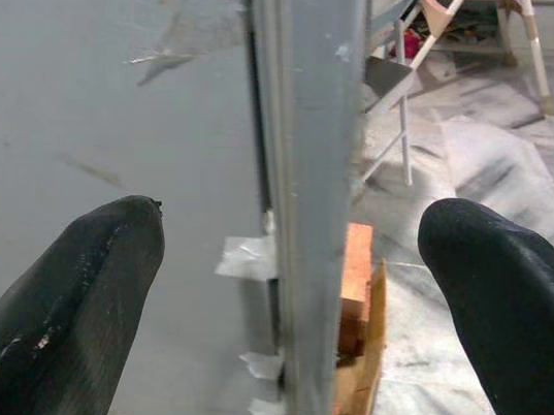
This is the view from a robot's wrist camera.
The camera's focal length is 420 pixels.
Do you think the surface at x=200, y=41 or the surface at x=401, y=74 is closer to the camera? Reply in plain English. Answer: It looks like the surface at x=200, y=41 is nearer.
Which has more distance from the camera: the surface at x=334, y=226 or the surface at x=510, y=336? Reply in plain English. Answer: It's the surface at x=334, y=226.
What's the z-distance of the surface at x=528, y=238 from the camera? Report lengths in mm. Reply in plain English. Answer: 76 mm from the camera.
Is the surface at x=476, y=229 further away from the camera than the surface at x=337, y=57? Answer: nope
